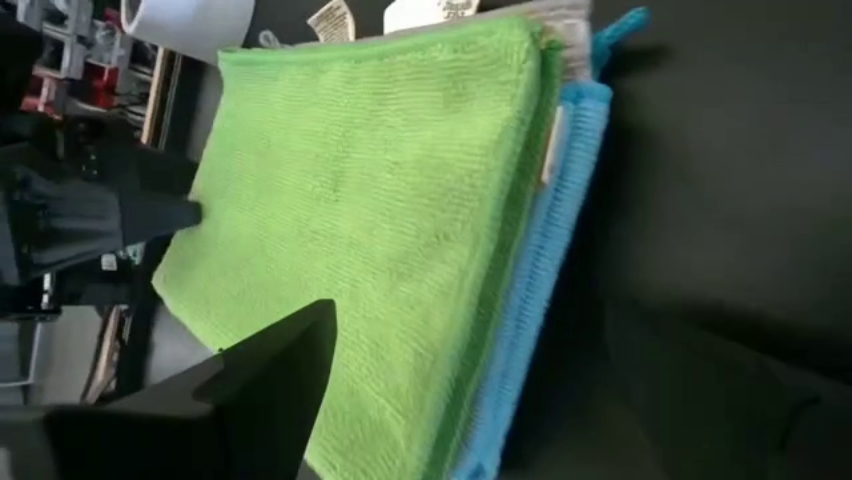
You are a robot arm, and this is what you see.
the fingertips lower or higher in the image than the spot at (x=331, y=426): higher
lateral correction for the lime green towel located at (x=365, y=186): left
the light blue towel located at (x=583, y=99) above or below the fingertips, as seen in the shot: above
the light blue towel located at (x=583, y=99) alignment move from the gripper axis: right by 3.3 centimeters / up by 5.1 centimeters
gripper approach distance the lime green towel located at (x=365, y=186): 5.8 centimeters
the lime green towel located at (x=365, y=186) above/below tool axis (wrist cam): up by 2.0 centimeters
